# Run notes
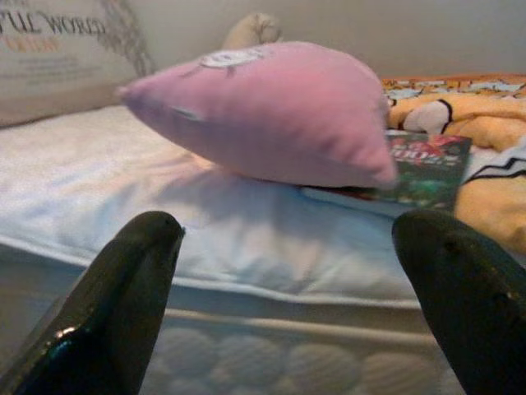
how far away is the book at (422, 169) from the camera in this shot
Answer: 35 centimeters
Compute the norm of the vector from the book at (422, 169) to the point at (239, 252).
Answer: 21 centimeters
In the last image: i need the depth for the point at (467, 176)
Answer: 32 centimeters
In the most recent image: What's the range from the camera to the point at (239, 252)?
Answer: 32 centimeters
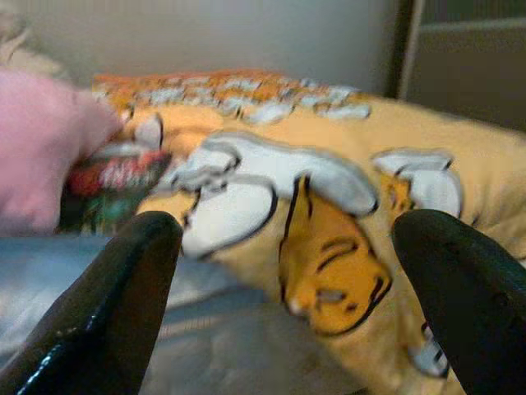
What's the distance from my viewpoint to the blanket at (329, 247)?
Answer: 36 centimeters
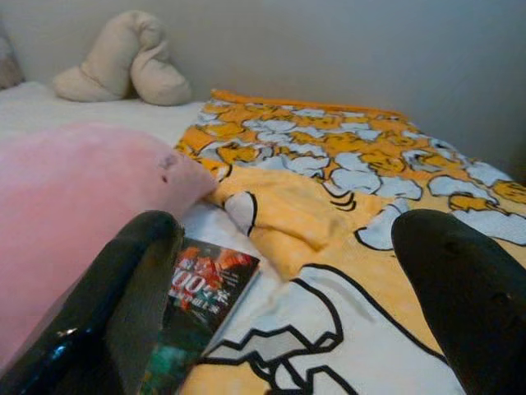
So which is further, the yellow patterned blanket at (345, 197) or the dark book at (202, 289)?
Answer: the yellow patterned blanket
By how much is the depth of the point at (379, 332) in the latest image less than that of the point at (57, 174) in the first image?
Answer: 18 centimeters
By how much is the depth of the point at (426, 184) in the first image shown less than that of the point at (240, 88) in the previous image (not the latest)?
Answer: 76 centimeters
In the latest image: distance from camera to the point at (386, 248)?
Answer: 40 centimeters
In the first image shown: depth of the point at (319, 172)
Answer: 29 centimeters
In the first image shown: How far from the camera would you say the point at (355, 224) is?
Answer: 32 centimeters
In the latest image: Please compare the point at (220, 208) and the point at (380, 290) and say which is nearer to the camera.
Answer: the point at (380, 290)
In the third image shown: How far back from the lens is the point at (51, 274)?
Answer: 26 centimeters
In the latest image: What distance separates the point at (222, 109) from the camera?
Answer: 124 centimeters
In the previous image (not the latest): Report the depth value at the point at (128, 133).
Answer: 59 centimeters
